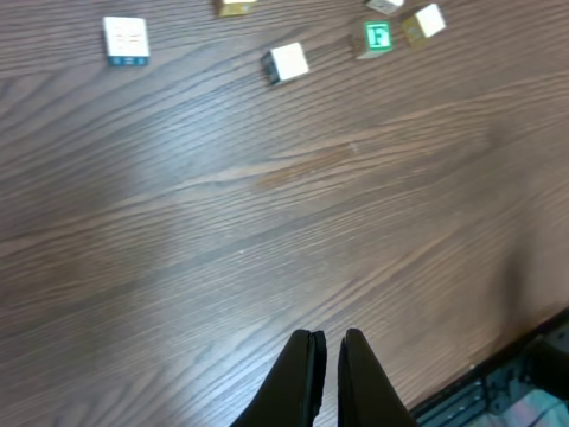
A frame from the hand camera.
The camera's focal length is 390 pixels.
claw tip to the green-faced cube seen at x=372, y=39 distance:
38.3 centimeters
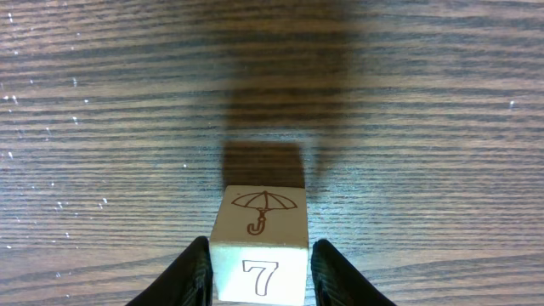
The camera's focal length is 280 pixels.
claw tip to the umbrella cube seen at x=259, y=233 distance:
1.4 centimeters
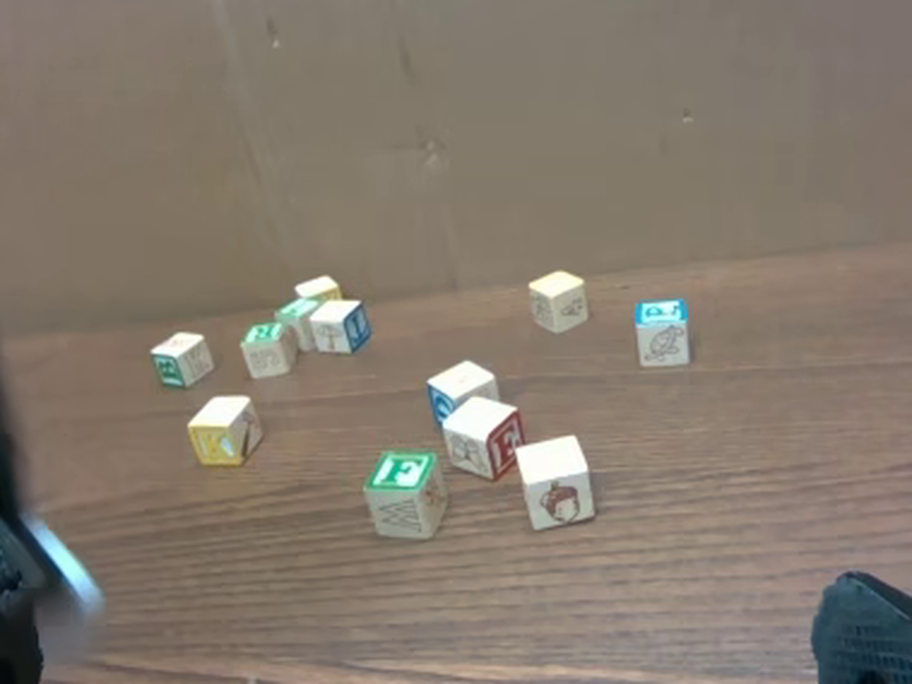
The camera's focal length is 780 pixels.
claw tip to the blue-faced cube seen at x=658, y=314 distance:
40.8 centimeters
